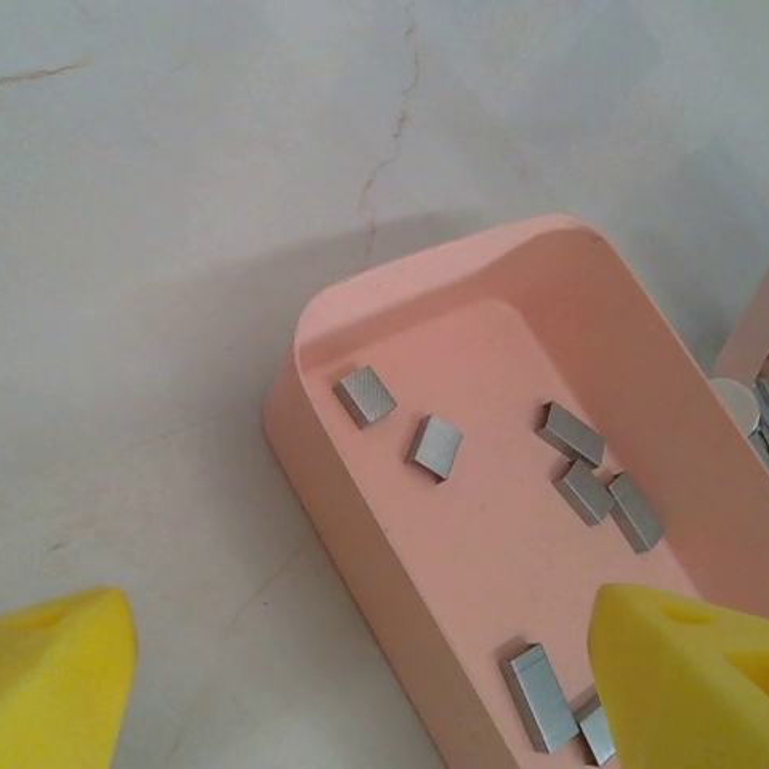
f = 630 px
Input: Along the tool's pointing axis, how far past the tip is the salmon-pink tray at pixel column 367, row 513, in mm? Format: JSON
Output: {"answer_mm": 41}
